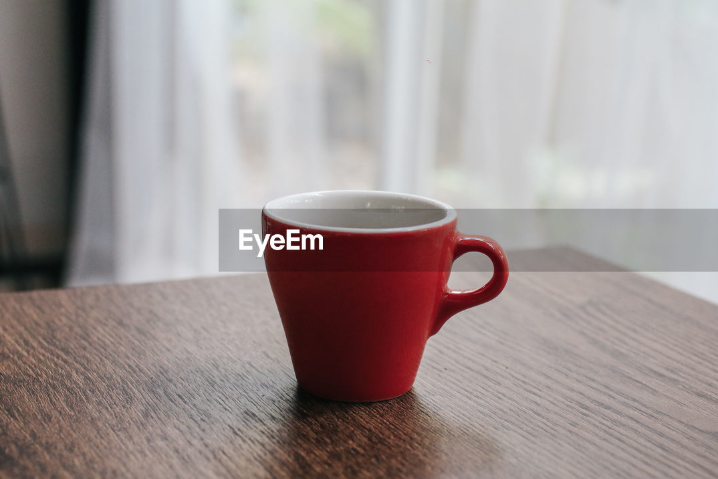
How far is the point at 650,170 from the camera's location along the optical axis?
105 cm

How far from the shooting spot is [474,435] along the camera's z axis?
1.28 feet

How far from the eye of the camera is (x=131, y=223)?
1.82 meters

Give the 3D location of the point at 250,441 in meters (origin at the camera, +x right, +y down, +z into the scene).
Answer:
(-0.06, 0.11, 0.37)

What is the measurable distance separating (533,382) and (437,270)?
110mm

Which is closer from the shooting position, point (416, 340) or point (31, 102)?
point (416, 340)

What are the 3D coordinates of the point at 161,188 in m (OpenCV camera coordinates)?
(-0.51, -0.13, 1.81)

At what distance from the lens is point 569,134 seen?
1.20 meters

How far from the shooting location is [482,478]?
0.35 metres

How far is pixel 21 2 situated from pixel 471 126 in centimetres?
141

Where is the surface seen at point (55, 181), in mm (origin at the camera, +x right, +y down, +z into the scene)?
(-938, -179, 2168)

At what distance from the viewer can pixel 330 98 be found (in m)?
1.72

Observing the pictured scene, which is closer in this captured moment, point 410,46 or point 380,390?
point 380,390

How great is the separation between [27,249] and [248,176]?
2.64 feet

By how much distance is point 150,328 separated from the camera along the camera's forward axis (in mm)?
519

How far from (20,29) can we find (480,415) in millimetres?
2054

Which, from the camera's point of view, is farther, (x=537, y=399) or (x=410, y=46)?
(x=410, y=46)

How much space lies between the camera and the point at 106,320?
532mm

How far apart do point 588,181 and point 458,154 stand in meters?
0.36

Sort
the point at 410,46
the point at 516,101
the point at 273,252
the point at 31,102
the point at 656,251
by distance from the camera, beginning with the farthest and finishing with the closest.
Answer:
1. the point at 31,102
2. the point at 410,46
3. the point at 516,101
4. the point at 656,251
5. the point at 273,252

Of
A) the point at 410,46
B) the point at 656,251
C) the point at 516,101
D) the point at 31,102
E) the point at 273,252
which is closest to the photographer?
the point at 273,252

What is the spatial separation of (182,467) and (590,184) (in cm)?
96

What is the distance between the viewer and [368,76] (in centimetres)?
171
